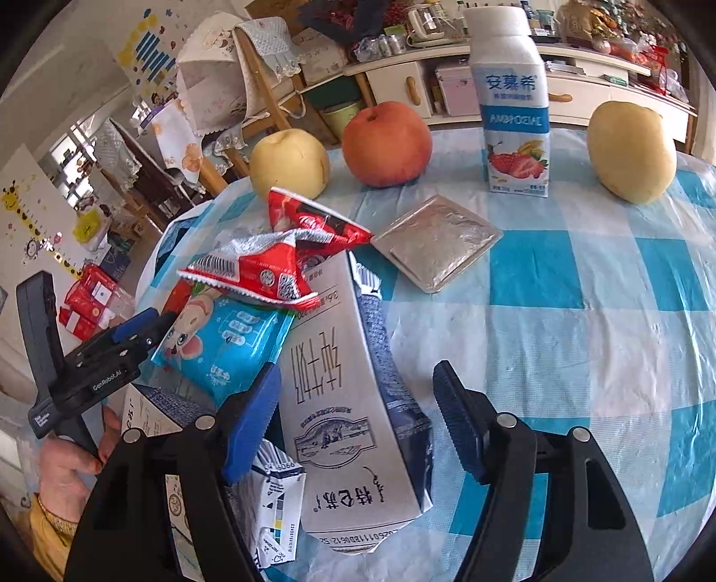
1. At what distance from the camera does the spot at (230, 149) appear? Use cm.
Its depth is about 123.4 cm.
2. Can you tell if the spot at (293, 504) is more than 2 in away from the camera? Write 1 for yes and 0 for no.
1
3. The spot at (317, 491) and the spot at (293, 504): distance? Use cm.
They're about 1.2 cm apart.
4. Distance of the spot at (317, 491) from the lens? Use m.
0.091 m or so.
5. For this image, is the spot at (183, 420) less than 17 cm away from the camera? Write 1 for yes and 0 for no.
1
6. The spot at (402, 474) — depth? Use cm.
I'd say 8.4 cm.
